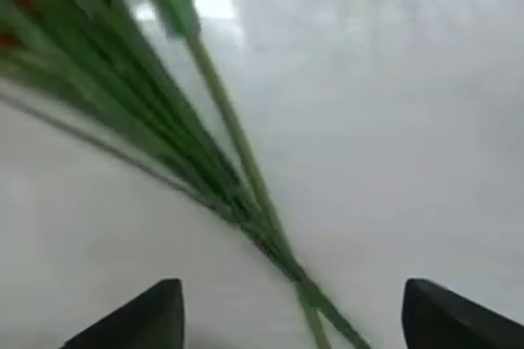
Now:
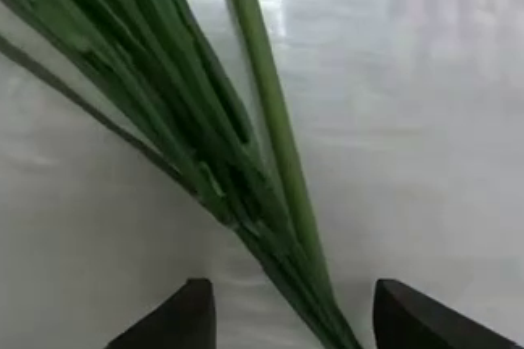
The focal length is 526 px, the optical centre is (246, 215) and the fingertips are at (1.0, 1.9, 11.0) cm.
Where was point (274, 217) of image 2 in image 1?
[255, 217]
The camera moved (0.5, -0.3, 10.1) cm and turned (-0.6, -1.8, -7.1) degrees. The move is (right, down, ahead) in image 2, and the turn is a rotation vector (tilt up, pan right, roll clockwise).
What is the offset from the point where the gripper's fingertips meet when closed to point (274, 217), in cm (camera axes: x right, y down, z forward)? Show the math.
Match in image 1: (255, 217)
Lens distortion: small
Corrected for the turn = (255, 217) rotated by (0.6, 1.8, 7.1) degrees = (272, 214)
Shift in y = 214 - 217 = -3 px, too small to triangulate
Depth by eye ≈ 10.3 cm
Right of the camera = (x - centre x) * depth / focal length = (274 - 246) * 10.3 / 526 = 0.5 cm
Down from the camera = (y - centre y) * depth / focal length = (217 - 215) * 10.3 / 526 = 0.0 cm
Offset = (right, down, depth) - fingertips = (0.5, 0.0, 10.3) - (1.0, 1.9, 11.0) = (-0.5, -1.9, -0.7) cm
Would closing now pinch that exact spot? no
